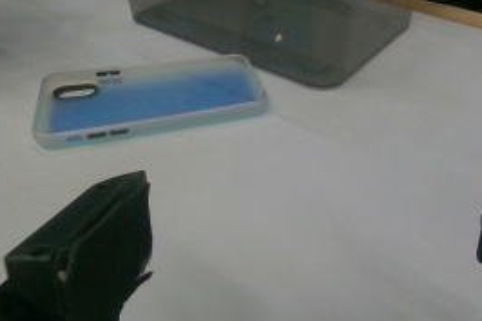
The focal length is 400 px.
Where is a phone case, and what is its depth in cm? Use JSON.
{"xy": [154, 98], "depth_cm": 27.6}
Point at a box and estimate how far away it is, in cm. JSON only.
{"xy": [272, 13], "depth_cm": 27.2}
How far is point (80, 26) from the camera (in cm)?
36.4
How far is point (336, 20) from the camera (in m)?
0.253
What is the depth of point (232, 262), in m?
0.181
